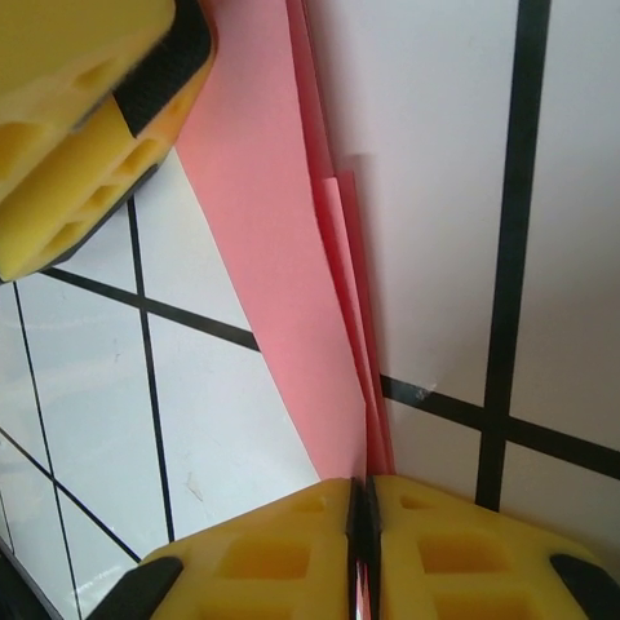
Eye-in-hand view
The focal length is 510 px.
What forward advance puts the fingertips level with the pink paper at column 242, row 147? About 26 millimeters, forward only.
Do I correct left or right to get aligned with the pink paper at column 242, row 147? I'm going with left.
